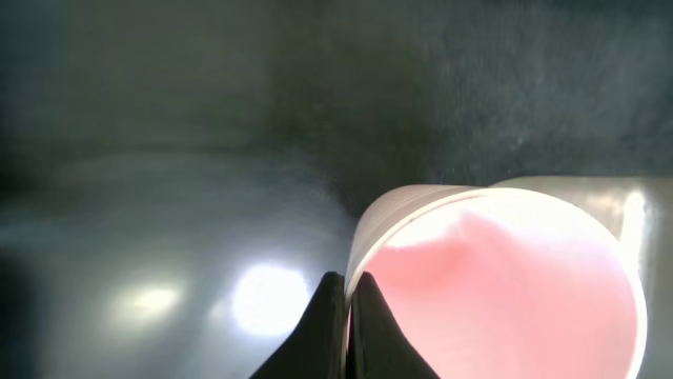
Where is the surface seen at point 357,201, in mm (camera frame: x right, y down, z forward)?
(18, 7, 217)

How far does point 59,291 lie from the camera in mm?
181

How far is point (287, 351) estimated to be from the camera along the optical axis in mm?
64

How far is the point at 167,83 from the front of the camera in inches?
7.21

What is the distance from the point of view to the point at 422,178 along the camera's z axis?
22.8 cm

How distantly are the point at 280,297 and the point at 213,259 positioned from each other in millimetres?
47

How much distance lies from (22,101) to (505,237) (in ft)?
0.771

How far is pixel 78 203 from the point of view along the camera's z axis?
179mm

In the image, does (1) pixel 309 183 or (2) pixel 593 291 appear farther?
(1) pixel 309 183

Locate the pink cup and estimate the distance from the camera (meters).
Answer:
(494, 284), 0.144 meters

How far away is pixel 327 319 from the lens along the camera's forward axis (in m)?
0.074

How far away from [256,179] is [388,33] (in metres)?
0.122

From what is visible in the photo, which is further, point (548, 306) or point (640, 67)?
point (640, 67)

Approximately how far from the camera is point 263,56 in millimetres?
194

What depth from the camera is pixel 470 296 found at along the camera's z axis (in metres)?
0.149

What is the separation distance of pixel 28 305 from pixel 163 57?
0.149 m

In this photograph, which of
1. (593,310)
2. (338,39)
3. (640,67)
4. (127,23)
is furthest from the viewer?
(640,67)

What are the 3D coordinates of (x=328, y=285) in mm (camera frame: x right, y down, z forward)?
(0, 25, 90)
